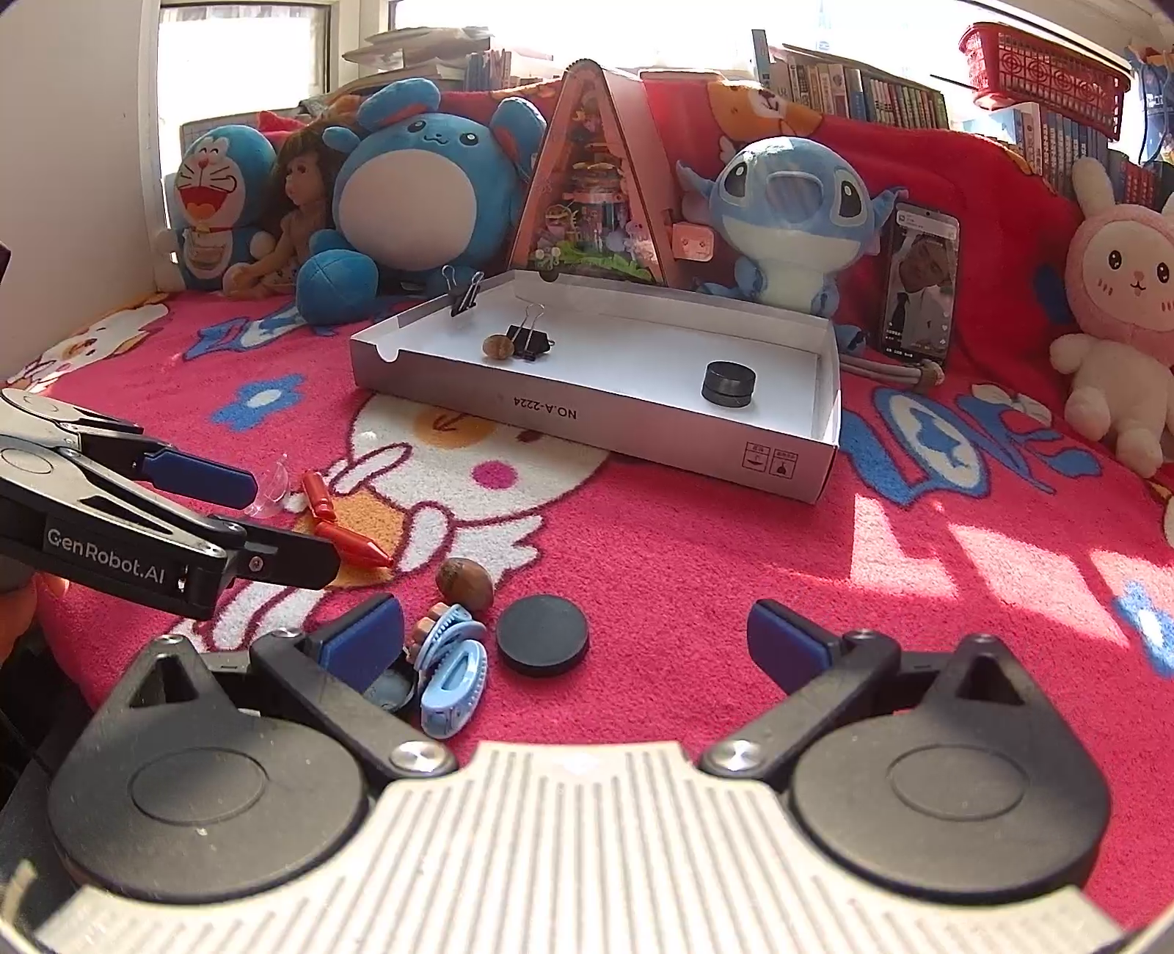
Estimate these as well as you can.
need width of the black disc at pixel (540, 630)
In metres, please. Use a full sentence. The breadth of the black disc at pixel (540, 630) is about 0.032 metres.
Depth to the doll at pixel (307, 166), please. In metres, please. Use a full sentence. The doll at pixel (307, 166) lies at roughly 0.503 metres from the camera.
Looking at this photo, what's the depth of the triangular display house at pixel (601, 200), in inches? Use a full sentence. The camera is separated from the triangular display house at pixel (601, 200) by 18.5 inches.
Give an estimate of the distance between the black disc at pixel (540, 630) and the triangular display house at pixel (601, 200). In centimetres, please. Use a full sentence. Between the black disc at pixel (540, 630) and the triangular display house at pixel (601, 200), the distance is 41.8 centimetres.
